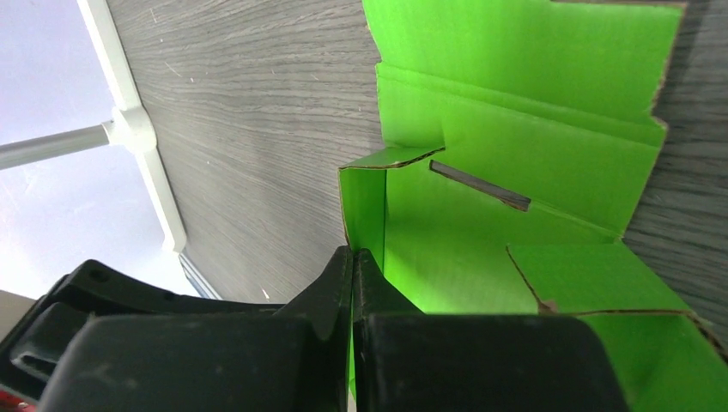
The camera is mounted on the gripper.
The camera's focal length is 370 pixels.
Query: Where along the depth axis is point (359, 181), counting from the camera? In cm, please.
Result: 12.9 centimeters
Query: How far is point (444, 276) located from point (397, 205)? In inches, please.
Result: 1.2 inches
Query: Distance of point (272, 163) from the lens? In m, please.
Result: 0.219 meters
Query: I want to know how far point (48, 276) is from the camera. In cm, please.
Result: 55.8 centimeters
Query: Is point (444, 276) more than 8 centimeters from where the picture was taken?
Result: yes
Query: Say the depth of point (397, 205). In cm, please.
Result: 14.0 centimeters
